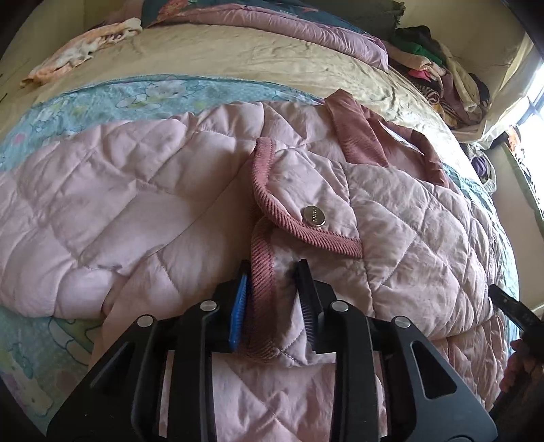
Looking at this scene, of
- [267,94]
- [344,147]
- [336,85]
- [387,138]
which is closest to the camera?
[344,147]

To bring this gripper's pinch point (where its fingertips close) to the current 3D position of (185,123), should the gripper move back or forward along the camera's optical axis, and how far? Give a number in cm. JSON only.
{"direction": "forward", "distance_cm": 3.6}

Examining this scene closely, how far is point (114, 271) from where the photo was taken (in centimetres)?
9.2

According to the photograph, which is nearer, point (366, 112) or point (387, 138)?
point (387, 138)

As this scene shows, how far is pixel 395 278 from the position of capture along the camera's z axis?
10.9cm

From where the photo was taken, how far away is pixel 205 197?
0.134 meters

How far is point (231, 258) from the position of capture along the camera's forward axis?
0.384 feet

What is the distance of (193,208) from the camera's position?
0.127 meters

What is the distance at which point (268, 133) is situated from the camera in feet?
0.596

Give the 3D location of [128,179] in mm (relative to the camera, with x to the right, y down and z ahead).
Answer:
(-104, -27, 125)

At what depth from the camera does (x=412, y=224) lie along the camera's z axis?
137mm

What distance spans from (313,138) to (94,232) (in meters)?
0.204

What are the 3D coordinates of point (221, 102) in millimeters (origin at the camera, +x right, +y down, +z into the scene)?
(-64, -147, 237)

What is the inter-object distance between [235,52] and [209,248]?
49.2 centimetres

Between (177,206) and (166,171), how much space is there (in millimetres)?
32

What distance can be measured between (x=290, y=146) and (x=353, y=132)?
84 millimetres

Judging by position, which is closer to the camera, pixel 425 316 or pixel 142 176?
pixel 425 316

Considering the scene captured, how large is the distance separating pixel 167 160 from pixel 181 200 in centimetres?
3.9

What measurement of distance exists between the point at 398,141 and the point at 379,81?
1.866 ft

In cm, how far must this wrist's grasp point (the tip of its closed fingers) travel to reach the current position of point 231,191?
5.9

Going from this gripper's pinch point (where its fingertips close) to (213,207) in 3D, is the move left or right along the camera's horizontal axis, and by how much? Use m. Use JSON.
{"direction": "left", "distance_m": 0.037}

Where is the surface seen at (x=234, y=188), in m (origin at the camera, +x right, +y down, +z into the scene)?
(-0.026, -0.019, 0.142)

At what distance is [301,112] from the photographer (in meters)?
0.211

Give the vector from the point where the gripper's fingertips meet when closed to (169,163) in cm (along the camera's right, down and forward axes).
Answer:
(-7.6, -7.4, 0.9)

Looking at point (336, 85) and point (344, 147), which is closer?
point (344, 147)

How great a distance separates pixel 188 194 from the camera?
0.132 m

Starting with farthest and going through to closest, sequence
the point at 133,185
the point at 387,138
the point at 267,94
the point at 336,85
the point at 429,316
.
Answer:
the point at 336,85 → the point at 267,94 → the point at 387,138 → the point at 133,185 → the point at 429,316
